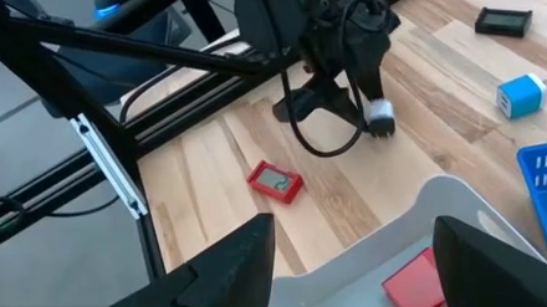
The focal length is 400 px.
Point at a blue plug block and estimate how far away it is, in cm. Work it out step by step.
Position in the image: (522, 92)
Endpoints: (516, 79), (529, 113)
Span in pixels = √((529 - 516)² + (113 - 79)²) = 36 px
True span ≈ 3.9 cm
Distance from the camera = focal length × true span / span in pixels = 400 × 3.9 / 36 = 43.3 cm
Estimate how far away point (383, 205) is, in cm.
42.8
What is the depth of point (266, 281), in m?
0.09
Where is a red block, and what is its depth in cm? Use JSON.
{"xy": [412, 286], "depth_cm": 34.5}
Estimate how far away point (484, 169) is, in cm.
41.7
